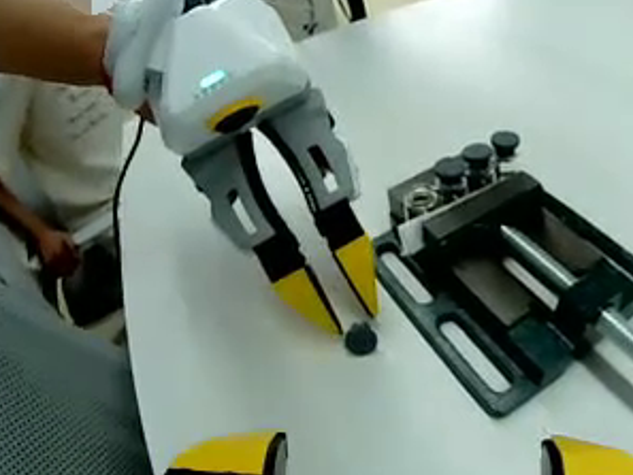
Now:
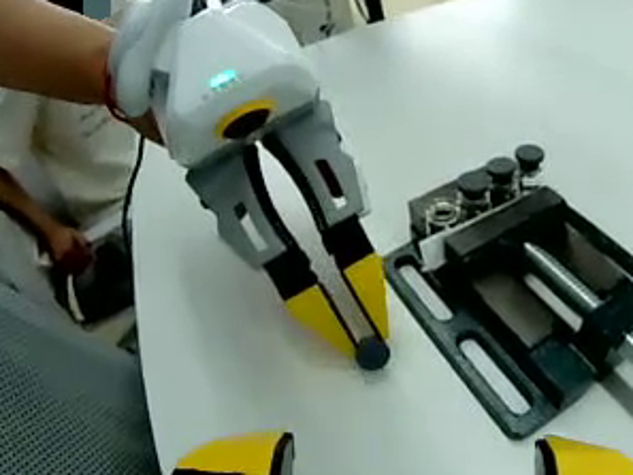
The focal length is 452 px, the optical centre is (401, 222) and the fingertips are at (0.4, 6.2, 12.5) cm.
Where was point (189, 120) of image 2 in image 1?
[181, 118]
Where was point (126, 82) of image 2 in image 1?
[122, 75]
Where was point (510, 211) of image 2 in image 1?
[487, 196]
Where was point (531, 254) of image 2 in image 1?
[508, 237]
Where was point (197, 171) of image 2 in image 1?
[191, 159]
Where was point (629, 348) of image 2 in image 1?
[607, 324]
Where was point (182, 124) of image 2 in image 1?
[174, 120]
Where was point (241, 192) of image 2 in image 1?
[234, 179]
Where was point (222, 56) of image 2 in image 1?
[214, 52]
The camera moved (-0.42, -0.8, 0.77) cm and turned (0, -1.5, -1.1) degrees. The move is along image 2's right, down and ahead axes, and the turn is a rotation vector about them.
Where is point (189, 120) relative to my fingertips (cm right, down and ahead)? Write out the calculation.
Match in image 1: (181, 118)
Lens distortion: too large to triangulate
Estimated depth ≈ 16.2 cm
Right of the camera ≈ -8.4 cm
Down from the camera ≈ -4.0 cm
From the fingertips = (right, down, depth) − fingertips = (-8.4, -4.0, 16.2) − (0.4, 6.2, 12.5) = (-8.8, -10.2, 3.7) cm
Between the fingers? no
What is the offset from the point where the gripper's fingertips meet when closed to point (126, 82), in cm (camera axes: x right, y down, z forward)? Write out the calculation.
Match in image 1: (122, 75)
Lens distortion: too large to triangulate
Estimated depth ≈ 15.8 cm
Right of the camera ≈ -11.6 cm
Down from the camera ≈ -5.9 cm
From the fingertips = (right, down, depth) − fingertips = (-11.6, -5.9, 15.8) − (0.4, 6.2, 12.5) = (-12.0, -12.1, 3.3) cm
Between the fingers? no
